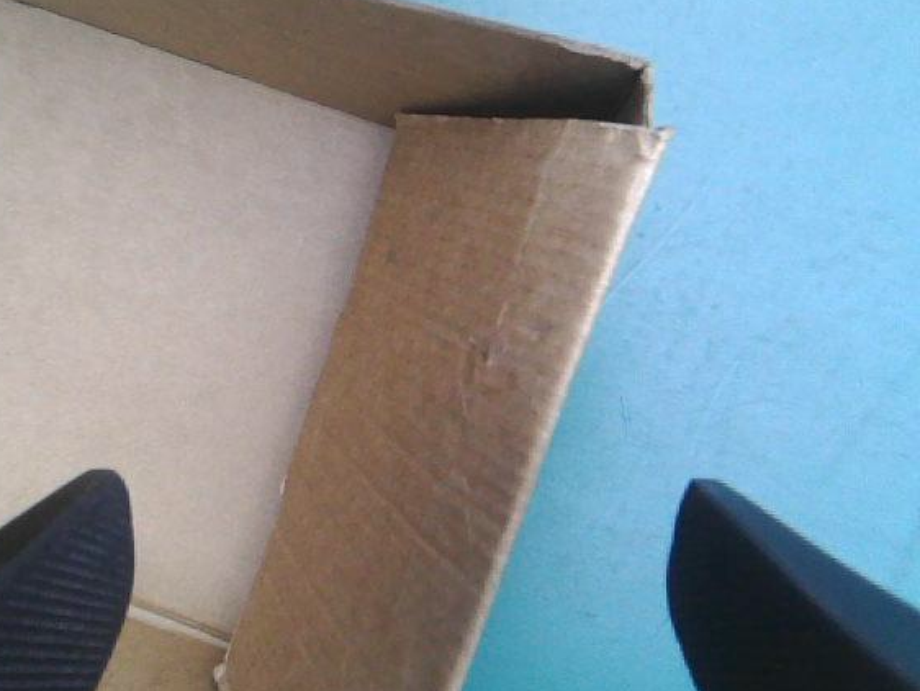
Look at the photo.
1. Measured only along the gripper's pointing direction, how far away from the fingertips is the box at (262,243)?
Roughly 146 millimeters ahead of the tips.
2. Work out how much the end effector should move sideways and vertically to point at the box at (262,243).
Adjust 44 millimeters to the left and 5 millimeters up.
